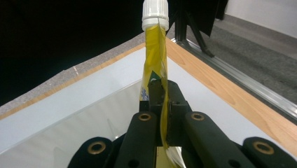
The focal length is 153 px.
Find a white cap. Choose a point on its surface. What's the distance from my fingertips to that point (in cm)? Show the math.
Where the fingertips would meet: pixel (160, 92), depth ≈ 11.2 cm
White cap: pixel (155, 12), depth ≈ 11.2 cm
Forward = object depth − fingertip depth = 11.2 − 11.2 = 0.0 cm
Right of the fingertips ≈ -0.3 cm
Down from the fingertips ≈ -5.9 cm
Straight-line distance = √(forward² + right² + down²) = √(0.0² + (-0.3)² + (-5.9)²) = 5.9 cm
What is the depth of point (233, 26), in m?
1.52
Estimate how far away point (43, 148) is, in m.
0.20
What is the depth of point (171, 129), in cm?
8.0
